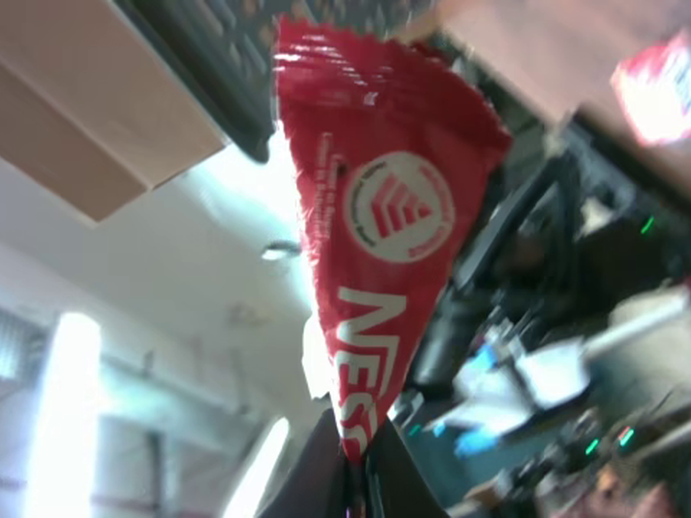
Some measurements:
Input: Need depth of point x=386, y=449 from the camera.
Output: I'd say 7.2 centimetres.
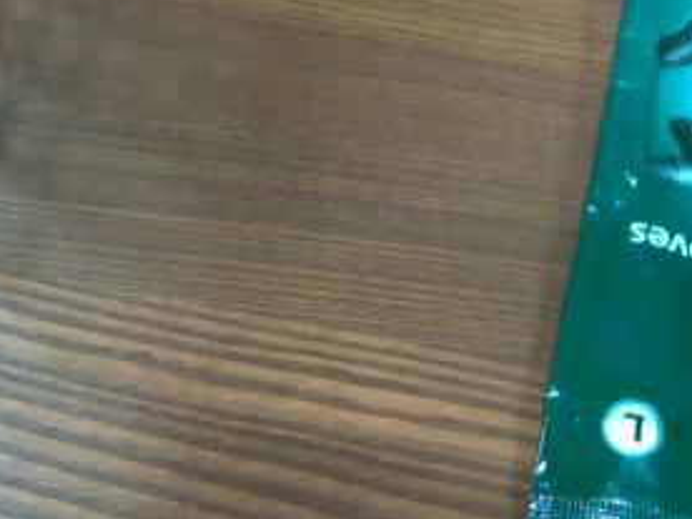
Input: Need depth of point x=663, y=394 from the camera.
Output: I'd say 22.5 centimetres.
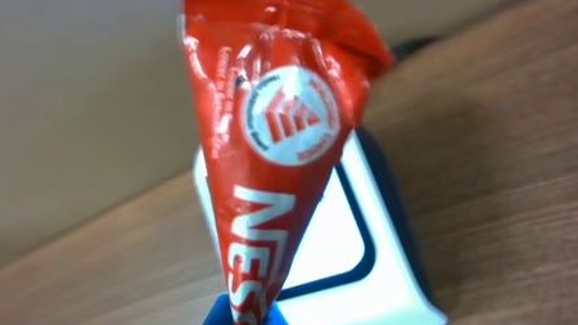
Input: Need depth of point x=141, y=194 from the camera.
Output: I'd say 38.6 centimetres.
